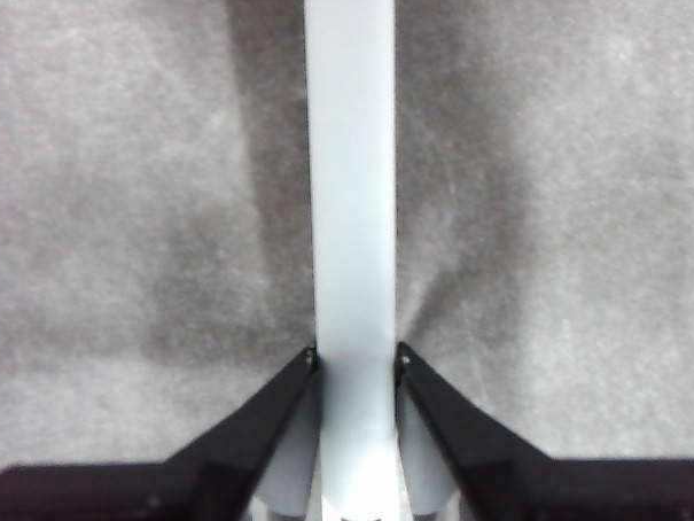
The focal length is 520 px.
1. Depth to the point at (583, 77), please.
5 in
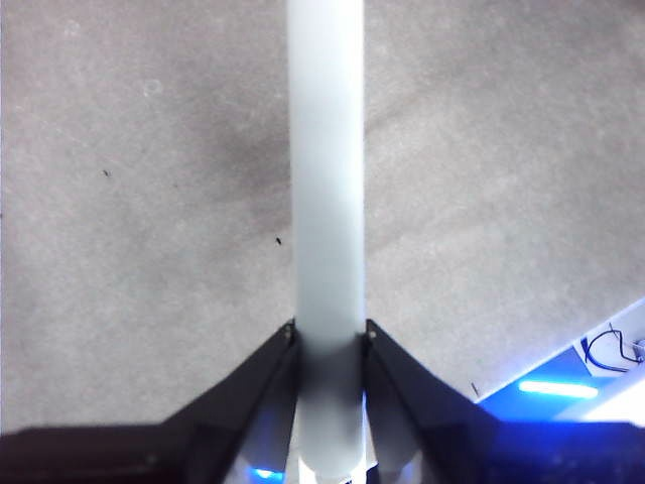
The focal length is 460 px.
2. Depth to the brush handle near (325, 202), please.
A) 2 in
B) 4 in
C) 1 in
B
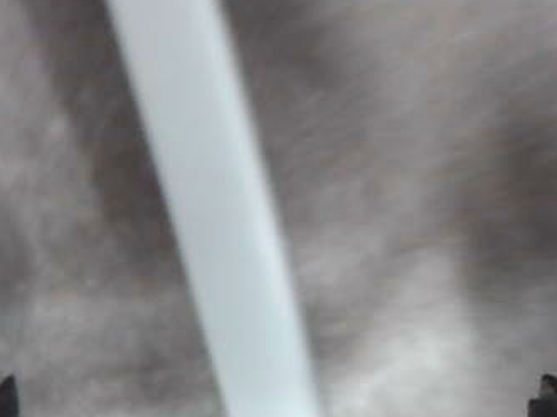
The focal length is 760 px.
3. Depth to the pale handle near (214, 249), please.
A) 6 in
B) 3 in
A
